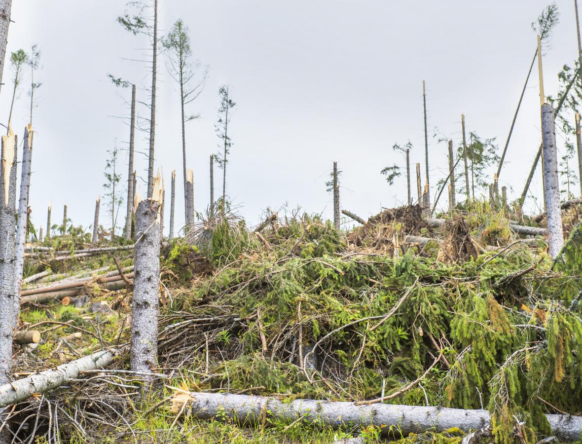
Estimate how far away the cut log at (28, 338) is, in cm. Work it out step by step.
Edges: (12, 337), (40, 336)
Real size ≈ 35.7 cm
Size in pixels = √((40 − 12)² + (337 − 336)²) = 28 px
Focal length ≈ 450 px
Depth = focal length × real size ÷ size in pixels = 450 × 35.7 ÷ 28 = 573.8 cm
